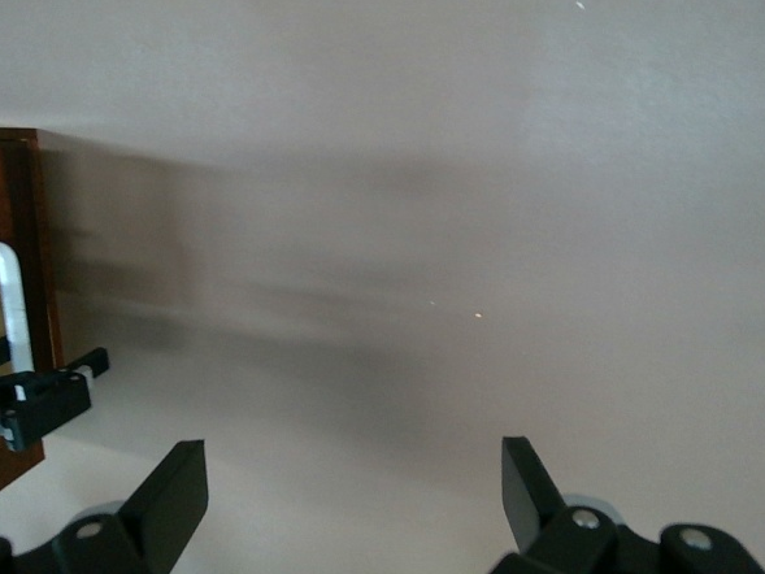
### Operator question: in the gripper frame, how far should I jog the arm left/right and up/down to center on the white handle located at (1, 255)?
301 mm left and 39 mm up

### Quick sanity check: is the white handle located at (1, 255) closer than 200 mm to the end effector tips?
no

